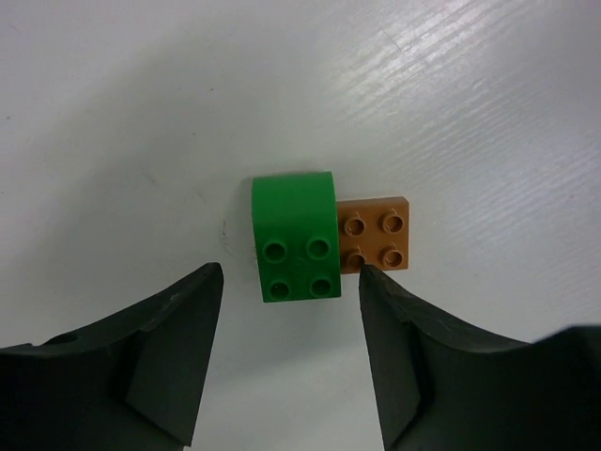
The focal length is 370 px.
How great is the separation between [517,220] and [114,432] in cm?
17.1

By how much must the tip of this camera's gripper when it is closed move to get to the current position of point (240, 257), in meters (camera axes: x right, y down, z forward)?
(-0.023, -0.004, 0.022)

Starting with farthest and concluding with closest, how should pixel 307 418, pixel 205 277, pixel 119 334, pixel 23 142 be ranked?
pixel 307 418, pixel 23 142, pixel 205 277, pixel 119 334

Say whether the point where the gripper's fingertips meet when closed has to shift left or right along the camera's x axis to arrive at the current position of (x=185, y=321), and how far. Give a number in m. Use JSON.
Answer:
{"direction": "left", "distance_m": 0.028}

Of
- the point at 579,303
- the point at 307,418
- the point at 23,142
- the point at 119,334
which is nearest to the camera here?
the point at 119,334

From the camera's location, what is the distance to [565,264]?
0.174 metres

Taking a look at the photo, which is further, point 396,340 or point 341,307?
point 341,307

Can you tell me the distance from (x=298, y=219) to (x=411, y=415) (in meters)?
0.078

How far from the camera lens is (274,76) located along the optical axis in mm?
144

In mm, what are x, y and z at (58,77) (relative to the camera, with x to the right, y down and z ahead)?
(-96, -60, 143)

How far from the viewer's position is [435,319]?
8.7 centimetres

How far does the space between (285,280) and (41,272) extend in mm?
122

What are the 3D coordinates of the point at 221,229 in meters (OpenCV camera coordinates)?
(-0.037, 0.000, 0.166)

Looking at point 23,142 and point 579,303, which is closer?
point 23,142

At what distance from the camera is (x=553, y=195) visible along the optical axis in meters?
0.162

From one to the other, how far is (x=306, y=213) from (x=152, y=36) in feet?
0.294

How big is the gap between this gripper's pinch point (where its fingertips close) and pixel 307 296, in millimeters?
13

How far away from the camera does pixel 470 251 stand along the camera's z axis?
0.171 meters

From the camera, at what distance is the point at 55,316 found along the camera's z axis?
0.182 meters

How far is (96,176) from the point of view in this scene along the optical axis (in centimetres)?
15.7

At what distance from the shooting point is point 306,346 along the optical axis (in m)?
0.190

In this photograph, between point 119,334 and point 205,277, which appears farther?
point 205,277

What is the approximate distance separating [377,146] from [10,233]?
169 millimetres

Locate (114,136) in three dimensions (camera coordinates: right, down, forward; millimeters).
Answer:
(-78, -39, 151)

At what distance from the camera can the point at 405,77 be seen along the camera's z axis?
0.472ft

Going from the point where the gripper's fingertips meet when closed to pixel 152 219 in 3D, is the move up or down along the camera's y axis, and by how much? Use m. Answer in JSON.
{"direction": "up", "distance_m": 0.021}

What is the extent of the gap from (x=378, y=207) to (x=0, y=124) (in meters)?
0.159
